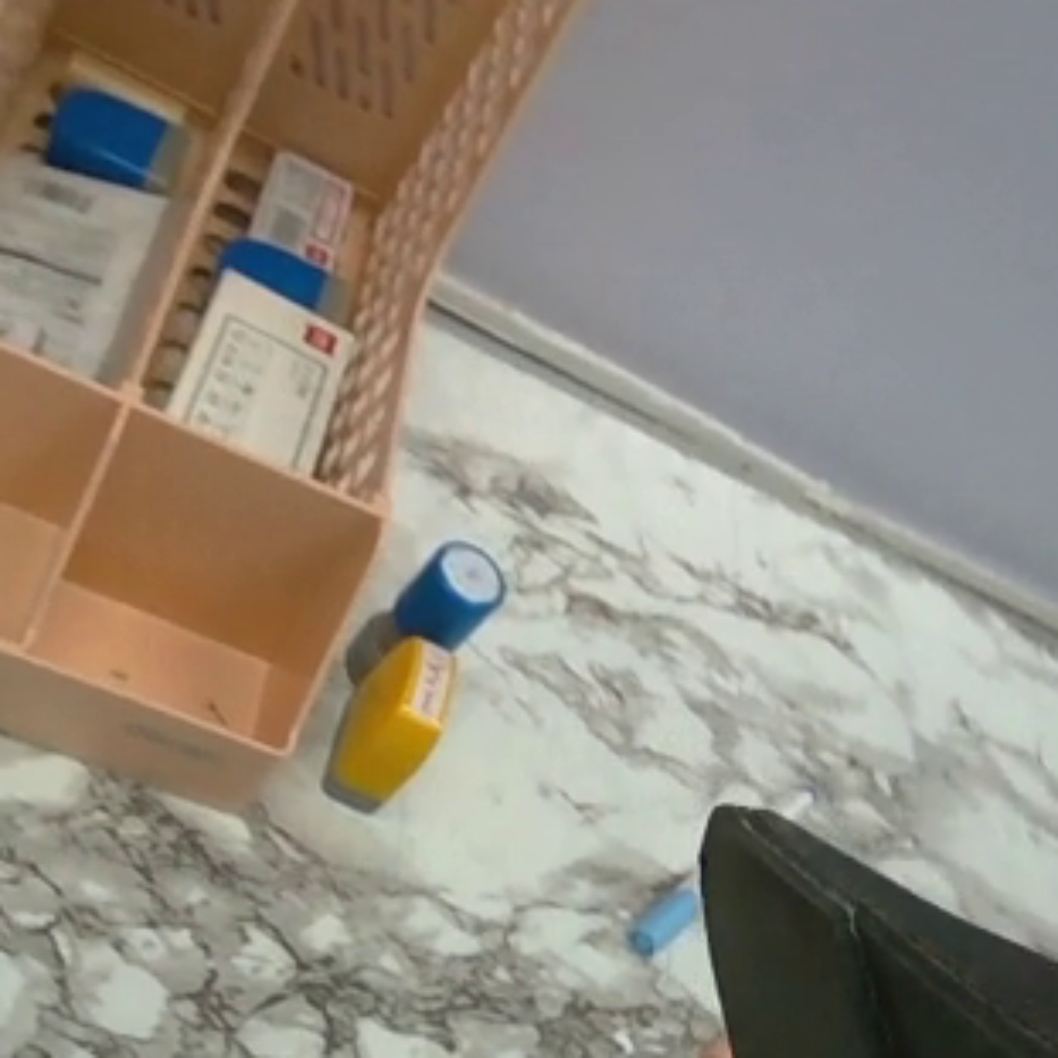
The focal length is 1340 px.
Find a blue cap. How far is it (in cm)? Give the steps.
Pixel: (454, 597)
Opposite edges: (413, 634), (488, 559)
Span in pixels = sqrt((488 - 413)^2 + (634 - 559)^2) = 106 px
Physical span ≈ 3.5 cm
Depth = focal length * physical span / span in pixels = 1340 * 3.5 / 106 = 44.2 cm
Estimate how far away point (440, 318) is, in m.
0.615
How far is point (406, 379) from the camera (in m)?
0.436
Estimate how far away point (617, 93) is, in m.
0.550
